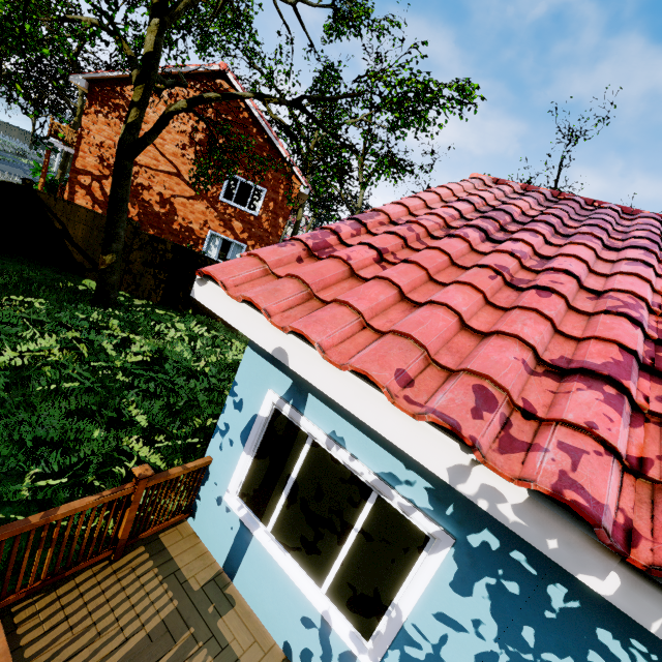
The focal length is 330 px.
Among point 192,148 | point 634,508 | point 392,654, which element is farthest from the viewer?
point 192,148

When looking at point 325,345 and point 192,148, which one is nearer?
point 325,345

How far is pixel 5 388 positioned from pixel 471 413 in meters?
8.05

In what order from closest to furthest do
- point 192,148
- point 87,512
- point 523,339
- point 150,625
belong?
point 523,339 < point 150,625 < point 87,512 < point 192,148

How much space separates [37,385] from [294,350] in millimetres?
6249

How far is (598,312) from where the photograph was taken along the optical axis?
2801 millimetres

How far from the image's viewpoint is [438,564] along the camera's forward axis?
7.84ft

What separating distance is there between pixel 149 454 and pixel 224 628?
3263 mm

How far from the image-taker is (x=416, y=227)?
401 cm

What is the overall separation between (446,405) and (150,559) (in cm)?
355

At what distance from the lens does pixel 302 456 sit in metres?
3.11

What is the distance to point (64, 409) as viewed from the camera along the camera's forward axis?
573 cm

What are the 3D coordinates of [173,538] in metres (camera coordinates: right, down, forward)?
(-1.77, 2.33, 3.72)

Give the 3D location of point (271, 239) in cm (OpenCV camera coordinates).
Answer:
(-318, -489, 1767)

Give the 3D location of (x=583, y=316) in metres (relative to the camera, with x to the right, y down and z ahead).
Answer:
(2.18, -0.13, 2.85)

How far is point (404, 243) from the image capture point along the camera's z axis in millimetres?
3727

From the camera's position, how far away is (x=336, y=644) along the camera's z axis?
2.84m

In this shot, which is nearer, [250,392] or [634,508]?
[634,508]

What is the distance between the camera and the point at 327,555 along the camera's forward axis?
2949 mm

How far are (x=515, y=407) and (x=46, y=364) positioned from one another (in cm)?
895

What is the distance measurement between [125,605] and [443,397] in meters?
3.43

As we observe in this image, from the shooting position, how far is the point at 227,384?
8.84 metres

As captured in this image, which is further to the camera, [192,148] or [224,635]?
[192,148]
